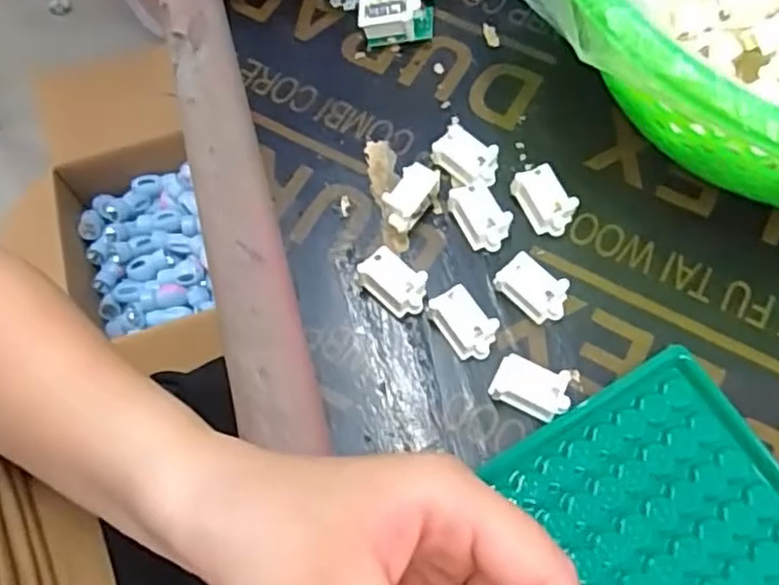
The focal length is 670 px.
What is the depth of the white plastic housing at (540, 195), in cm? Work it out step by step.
Edges: (522, 171), (562, 235)
Real size ≈ 3.3 cm
Size in the image = √((562 - 522)² + (235 - 171)²) = 75 px
Distance from the camera = focal length × real size / size in the image = 670 × 3.3 / 75 = 29.5 cm
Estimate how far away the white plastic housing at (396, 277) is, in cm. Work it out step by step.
Edges: (367, 257), (423, 310)
Real size ≈ 3.2 cm
Size in the image = √((423 - 367)² + (310 - 257)²) = 77 px
Distance from the camera = focal length × real size / size in the image = 670 × 3.2 / 77 = 27.8 cm
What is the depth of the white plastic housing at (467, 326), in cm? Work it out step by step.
Edges: (439, 295), (487, 357)
Real size ≈ 3.2 cm
Size in the image = √((487 - 439)² + (357 - 295)²) = 78 px
Distance from the camera = focal length × real size / size in the image = 670 × 3.2 / 78 = 27.5 cm
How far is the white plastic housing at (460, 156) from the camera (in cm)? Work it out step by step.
Edges: (433, 142), (494, 183)
Real size ≈ 3.3 cm
Size in the image = √((494 - 433)² + (183 - 142)²) = 73 px
Distance from the camera = focal length × real size / size in the image = 670 × 3.3 / 73 = 30.3 cm
